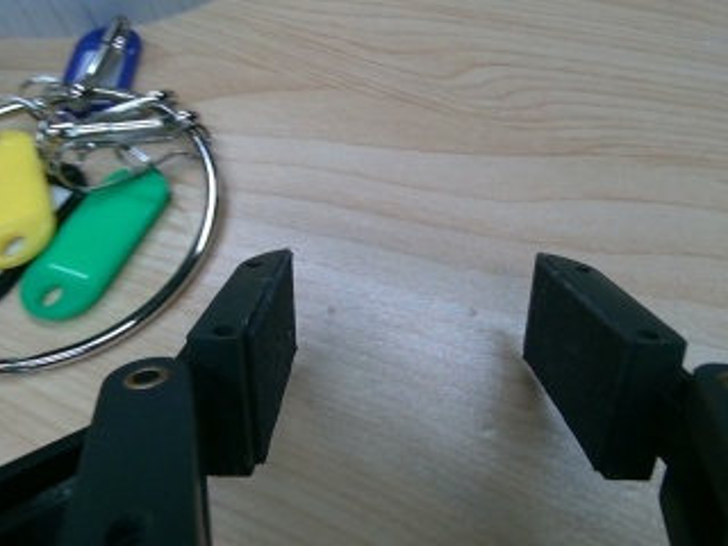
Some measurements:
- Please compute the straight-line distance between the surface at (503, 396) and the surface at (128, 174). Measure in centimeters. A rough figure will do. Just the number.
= 11
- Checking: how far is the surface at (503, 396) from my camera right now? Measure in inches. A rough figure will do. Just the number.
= 4
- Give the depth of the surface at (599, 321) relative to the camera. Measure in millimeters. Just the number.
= 73
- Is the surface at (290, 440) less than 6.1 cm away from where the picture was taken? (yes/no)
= No
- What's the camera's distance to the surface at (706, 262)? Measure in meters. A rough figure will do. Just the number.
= 0.12
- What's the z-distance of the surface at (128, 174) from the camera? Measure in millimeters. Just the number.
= 136
